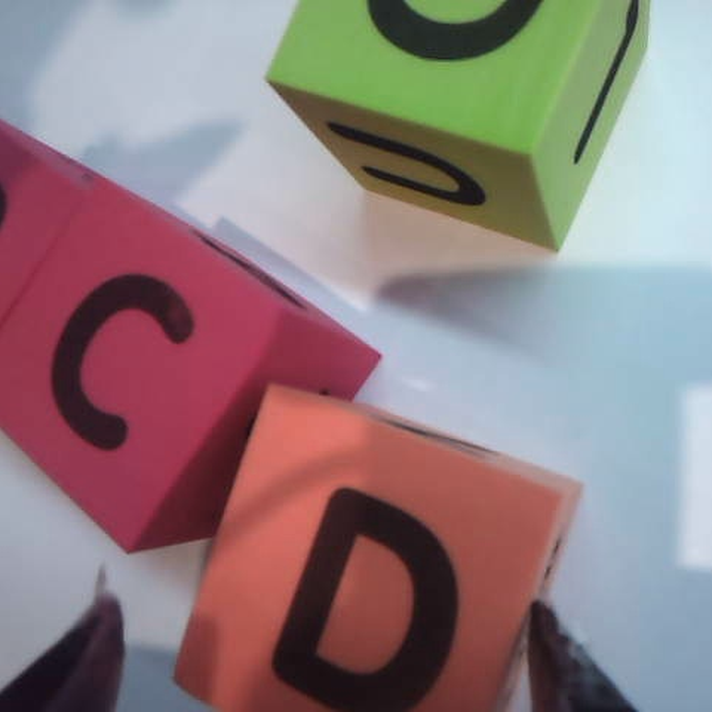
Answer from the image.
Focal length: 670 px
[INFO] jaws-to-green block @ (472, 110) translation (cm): 2.1 right, 5.9 up, 4.9 forward
